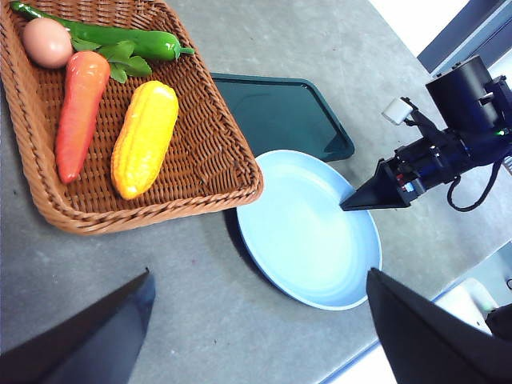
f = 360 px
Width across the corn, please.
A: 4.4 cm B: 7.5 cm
A
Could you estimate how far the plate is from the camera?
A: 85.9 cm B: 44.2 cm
B
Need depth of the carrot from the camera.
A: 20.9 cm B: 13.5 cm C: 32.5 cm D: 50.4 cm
C
